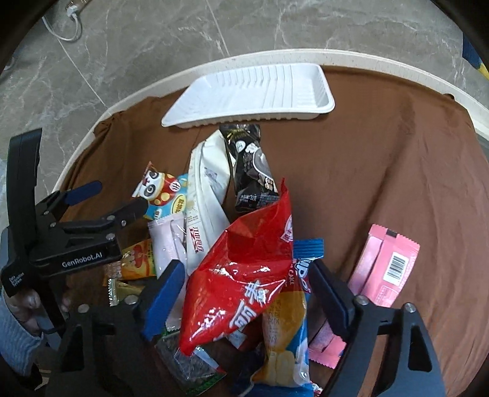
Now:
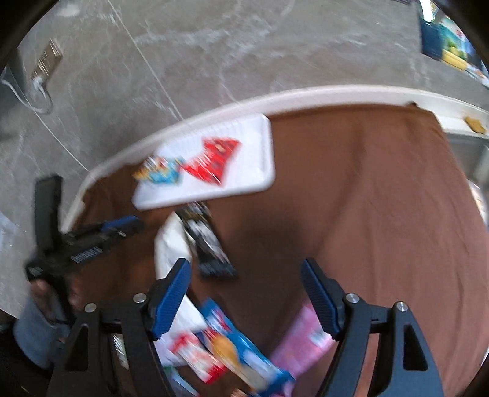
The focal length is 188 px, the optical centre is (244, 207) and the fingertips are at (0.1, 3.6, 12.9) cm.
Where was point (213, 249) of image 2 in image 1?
[259, 171]
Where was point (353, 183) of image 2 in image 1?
[405, 138]
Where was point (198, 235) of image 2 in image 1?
[242, 155]
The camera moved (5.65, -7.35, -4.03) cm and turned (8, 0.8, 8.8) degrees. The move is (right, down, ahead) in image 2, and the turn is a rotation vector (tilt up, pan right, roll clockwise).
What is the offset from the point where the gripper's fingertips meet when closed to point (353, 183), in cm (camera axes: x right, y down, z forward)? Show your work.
Same point in image 1: (405, 138)
Lens distortion: too large to triangulate
Depth by eye ≈ 23.8 cm
Right of the camera ≈ 15.7 cm
Down from the camera ≈ -3.6 cm
From the fingertips = (right, down, depth) − fingertips = (15.7, -3.6, 23.8) − (0.1, 3.6, 12.9) = (15.6, -7.2, 10.9) cm
Would closing now pinch that exact spot? no
